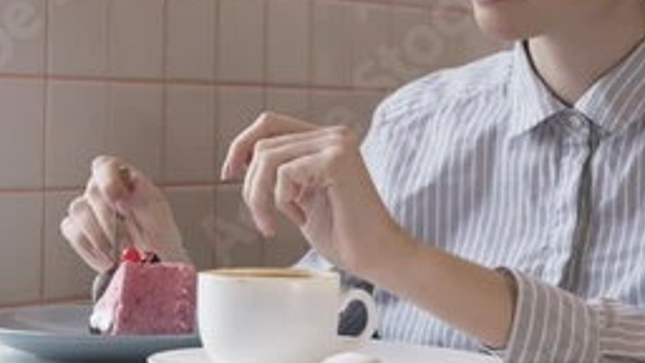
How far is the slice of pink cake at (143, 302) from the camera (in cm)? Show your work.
Opposite edges: (89, 317), (196, 317)
True span ≈ 7.9 cm
Span in the image = 196 - 89 = 107 px
Focal length ≈ 2760 px
Distance = focal length × true span / span in the image = 2760 × 7.9 / 107 = 203.8 cm
